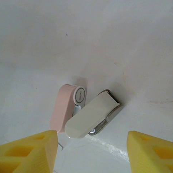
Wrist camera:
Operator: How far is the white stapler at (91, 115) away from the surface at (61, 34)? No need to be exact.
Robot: 150 millimetres
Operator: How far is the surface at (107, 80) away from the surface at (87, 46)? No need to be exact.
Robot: 61 millimetres
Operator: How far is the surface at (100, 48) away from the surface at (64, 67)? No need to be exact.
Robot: 69 millimetres
